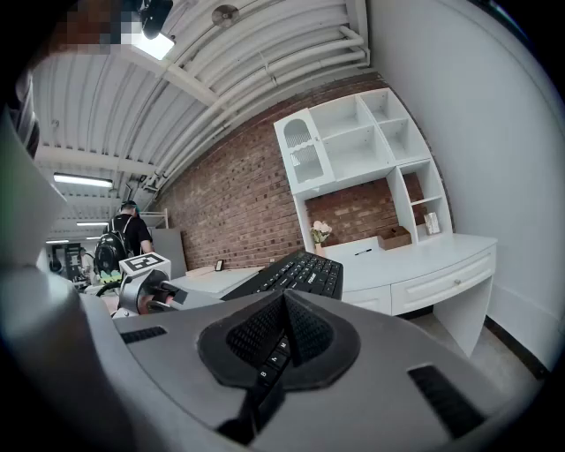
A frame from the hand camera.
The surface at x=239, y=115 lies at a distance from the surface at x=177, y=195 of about 1.8 m.
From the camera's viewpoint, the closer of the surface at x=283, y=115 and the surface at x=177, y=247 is the surface at x=283, y=115.
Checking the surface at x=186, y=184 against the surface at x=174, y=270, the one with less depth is the surface at x=174, y=270.
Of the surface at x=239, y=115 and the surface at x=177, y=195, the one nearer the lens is the surface at x=239, y=115.
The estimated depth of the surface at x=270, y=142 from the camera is 1.3 m.
